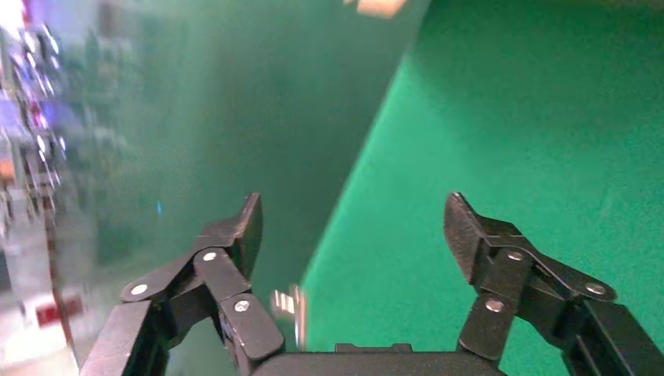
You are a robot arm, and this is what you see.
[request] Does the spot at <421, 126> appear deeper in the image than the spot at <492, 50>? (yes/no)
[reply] Yes
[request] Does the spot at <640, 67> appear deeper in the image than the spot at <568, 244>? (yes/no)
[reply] No
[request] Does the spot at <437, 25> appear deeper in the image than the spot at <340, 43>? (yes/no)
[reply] No
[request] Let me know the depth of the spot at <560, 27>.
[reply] Approx. 0.208 metres
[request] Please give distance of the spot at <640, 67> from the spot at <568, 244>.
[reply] Approx. 0.113 metres
